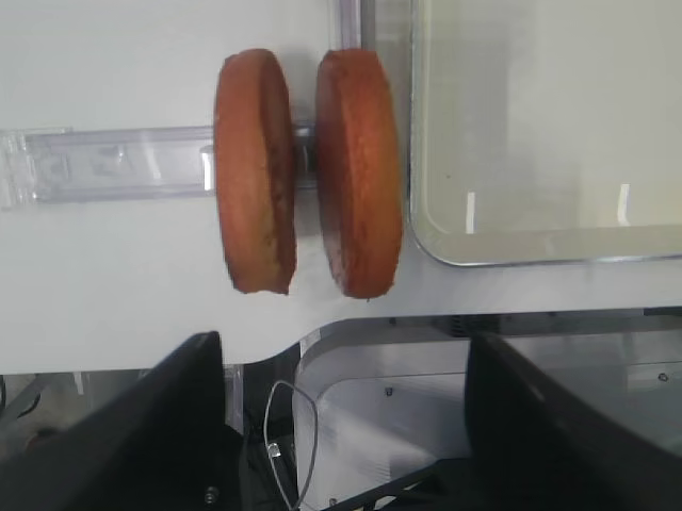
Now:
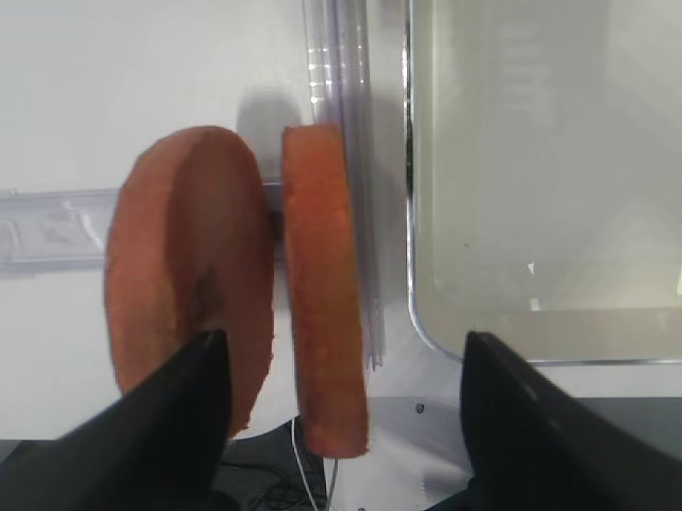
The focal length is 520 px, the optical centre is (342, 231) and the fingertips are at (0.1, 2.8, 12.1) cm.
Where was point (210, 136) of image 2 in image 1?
[269, 60]
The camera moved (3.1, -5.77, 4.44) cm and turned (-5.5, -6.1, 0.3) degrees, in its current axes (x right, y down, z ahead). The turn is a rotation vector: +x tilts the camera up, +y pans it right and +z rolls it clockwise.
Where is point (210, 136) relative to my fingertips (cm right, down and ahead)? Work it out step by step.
Same point in image 1: (269, 60)
Lens distortion: small
Without the rotation = (269, 60) rotated by (5.5, 6.1, -0.3) degrees = (322, 5)
Disparity in y = 5 - 136 = -131 px
Pixels from centre = 5 - 231 = -226 px
Depth = (focal length * move down - pixels from centre * move ahead) / disparity = (520 * (-5.77) - (-226) * 4.44) / (-131) = (-3000.4 - (-1003.44)) / (-131) = -1996.96 / (-131) = 15.2 cm
Right of the camera = (x - centre x) * depth / focal length = (210 - 342) * 15.2 / 520 = -3.9 cm
Down from the camera = (y - centre y) * depth / focal length = (136 - 231) * 15.2 / 520 = -2.8 cm
Offset = (right, down, depth) - fingertips = (-3.9, -2.8, 15.2) - (0.1, 2.8, 12.1) = (-4.0, -5.6, 3.1) cm
Would closing now pinch that exact spot? no
